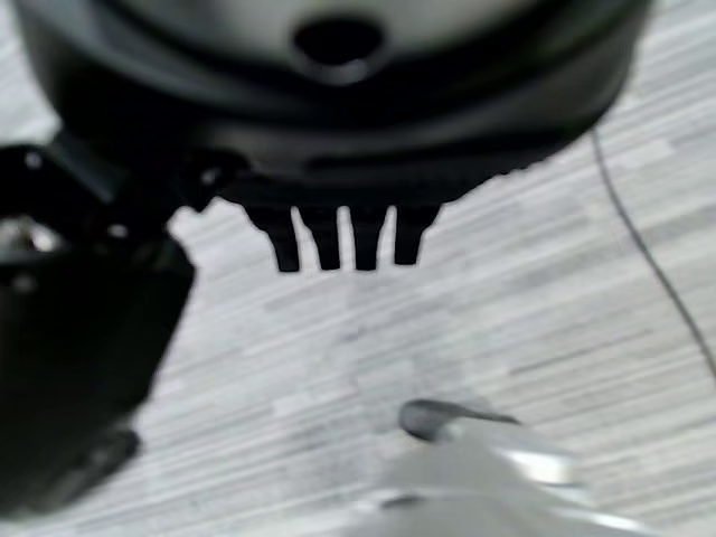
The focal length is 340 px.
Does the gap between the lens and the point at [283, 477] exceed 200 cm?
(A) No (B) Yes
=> A
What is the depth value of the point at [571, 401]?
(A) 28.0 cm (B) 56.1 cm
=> B
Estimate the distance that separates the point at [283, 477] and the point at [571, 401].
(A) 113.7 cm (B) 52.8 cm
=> B
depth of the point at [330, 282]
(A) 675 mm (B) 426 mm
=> A
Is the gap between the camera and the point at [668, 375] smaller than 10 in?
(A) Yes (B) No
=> B
